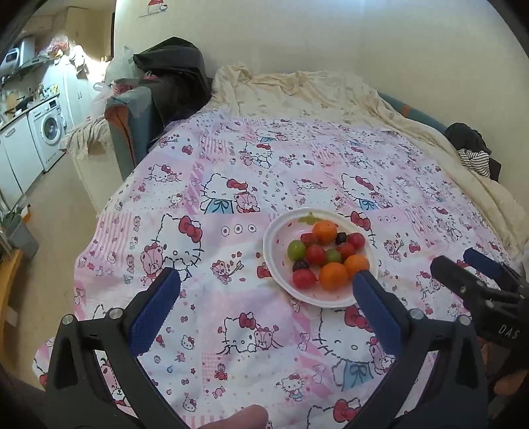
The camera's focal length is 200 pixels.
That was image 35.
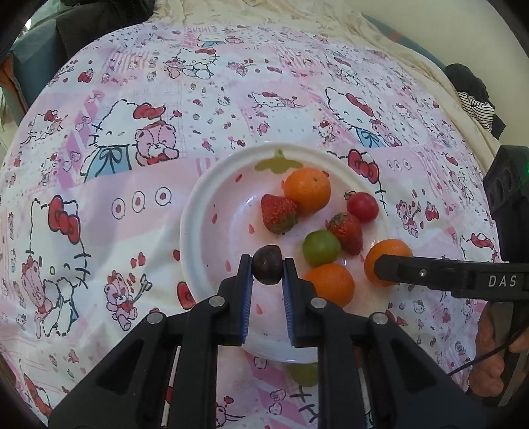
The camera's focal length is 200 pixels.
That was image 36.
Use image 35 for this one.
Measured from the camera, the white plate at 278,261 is 31.1 cm away.
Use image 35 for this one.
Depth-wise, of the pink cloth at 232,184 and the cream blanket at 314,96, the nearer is the pink cloth.
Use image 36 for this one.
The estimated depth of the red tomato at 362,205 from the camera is 18.0 cm.
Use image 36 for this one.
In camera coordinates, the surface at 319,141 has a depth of 22.4 cm.
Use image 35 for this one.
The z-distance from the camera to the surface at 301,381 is 16.2 cm.
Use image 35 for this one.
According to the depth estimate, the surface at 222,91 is 106.7 cm from the camera.
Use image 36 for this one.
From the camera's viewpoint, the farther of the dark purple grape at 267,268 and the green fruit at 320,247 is the green fruit.
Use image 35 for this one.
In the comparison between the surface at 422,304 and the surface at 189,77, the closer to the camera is the surface at 422,304.
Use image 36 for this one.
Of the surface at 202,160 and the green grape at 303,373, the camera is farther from the surface at 202,160.
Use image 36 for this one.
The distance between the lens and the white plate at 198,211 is 15.2 cm.
